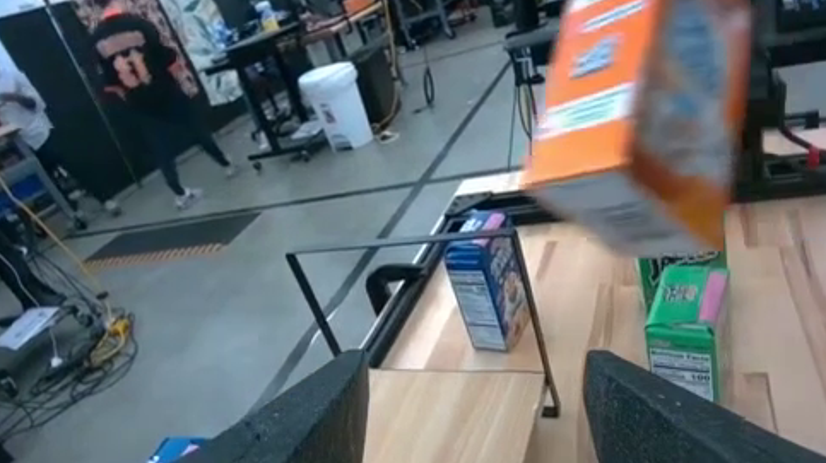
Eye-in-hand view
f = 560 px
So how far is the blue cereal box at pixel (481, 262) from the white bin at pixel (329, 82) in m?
4.002 m

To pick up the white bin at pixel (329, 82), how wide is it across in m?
0.375 m

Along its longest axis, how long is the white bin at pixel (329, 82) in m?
0.624 m

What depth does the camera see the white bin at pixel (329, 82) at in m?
4.145 m

